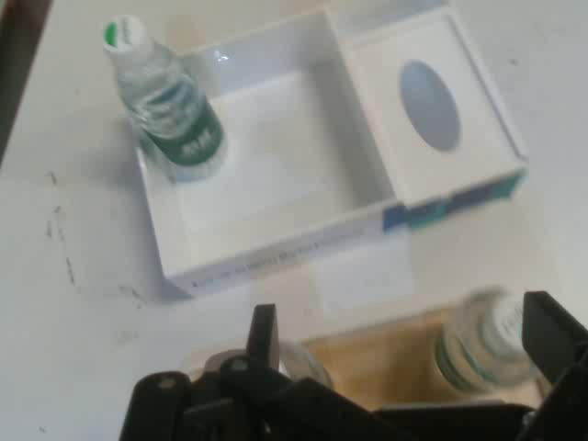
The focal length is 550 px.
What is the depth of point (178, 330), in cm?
48.6
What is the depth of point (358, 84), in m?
0.466
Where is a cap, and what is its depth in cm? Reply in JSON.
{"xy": [130, 45], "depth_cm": 37.7}
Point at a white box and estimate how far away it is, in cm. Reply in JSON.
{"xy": [366, 121], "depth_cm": 46.3}
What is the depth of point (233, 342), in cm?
47.9
